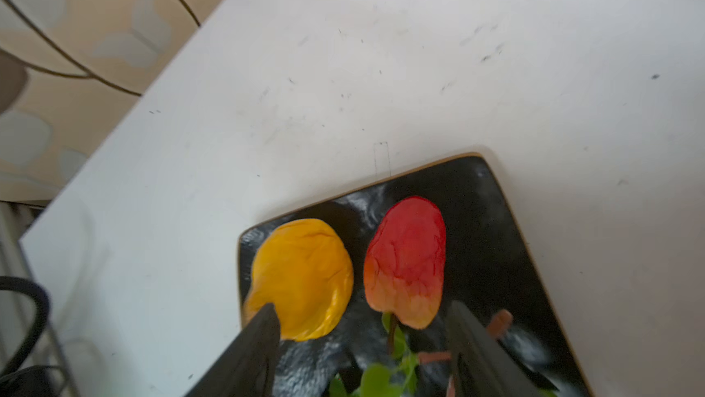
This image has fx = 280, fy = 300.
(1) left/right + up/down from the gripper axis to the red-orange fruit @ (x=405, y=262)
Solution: Shift 26 mm right and 29 mm down.
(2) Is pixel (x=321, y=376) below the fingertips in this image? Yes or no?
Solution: Yes.
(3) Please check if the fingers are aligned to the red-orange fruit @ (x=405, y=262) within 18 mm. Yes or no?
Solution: No
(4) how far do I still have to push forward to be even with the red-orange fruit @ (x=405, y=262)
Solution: Still 51 mm.
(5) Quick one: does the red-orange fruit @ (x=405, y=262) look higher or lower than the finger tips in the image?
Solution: In the image, the red-orange fruit @ (x=405, y=262) appears higher than the finger tips.
